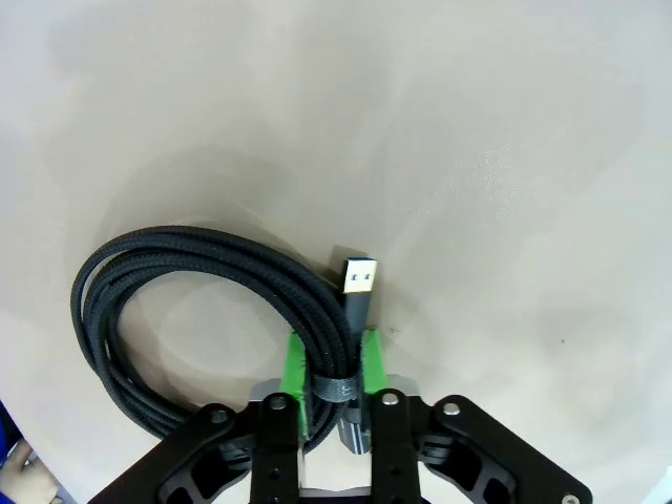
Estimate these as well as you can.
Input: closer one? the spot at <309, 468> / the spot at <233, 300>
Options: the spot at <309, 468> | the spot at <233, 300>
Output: the spot at <233, 300>
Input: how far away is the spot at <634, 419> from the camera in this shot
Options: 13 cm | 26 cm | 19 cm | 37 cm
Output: 19 cm
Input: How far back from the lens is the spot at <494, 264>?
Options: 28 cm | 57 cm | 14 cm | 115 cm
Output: 14 cm
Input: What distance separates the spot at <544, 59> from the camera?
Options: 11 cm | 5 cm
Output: 11 cm
